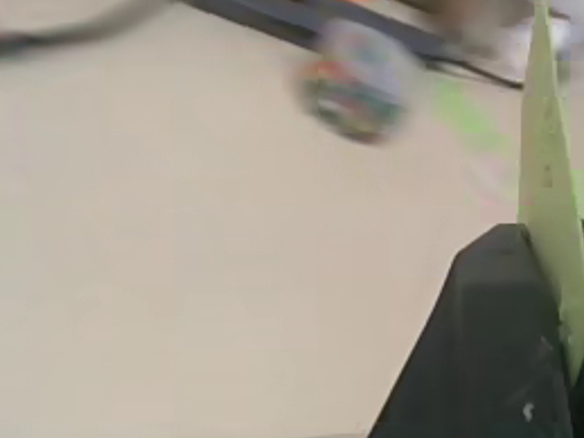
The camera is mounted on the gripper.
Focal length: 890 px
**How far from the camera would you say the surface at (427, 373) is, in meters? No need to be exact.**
Approximately 0.07 meters.

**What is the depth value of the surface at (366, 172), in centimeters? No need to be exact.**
Approximately 48 centimeters.

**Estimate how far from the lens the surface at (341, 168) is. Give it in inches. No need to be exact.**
Approximately 19 inches.

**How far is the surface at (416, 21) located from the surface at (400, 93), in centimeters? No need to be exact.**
Approximately 23 centimeters.

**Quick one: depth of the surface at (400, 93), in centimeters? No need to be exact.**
Approximately 50 centimeters.

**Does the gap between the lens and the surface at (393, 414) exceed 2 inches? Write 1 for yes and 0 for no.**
1

